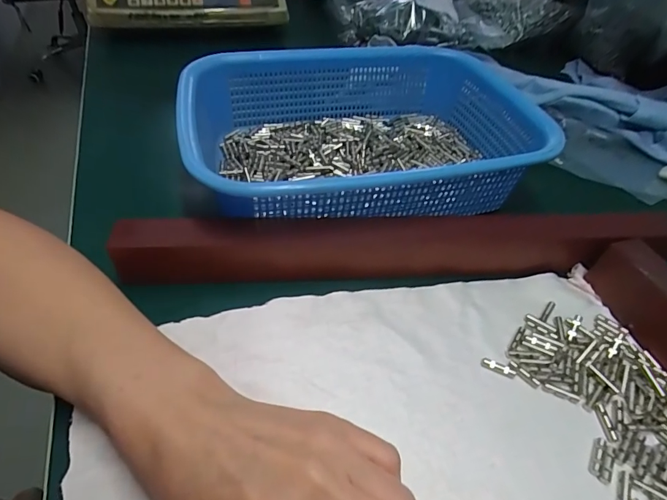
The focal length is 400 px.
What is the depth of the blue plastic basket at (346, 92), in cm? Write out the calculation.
Edges: (176, 137), (559, 127)
Real size: about 33.4 cm
Size in pixels = sqrt((559 - 176)^2 + (137 - 127)^2) = 383 px
Distance = focal length * real size / size in pixels = 400 * 33.4 / 383 = 34.9 cm
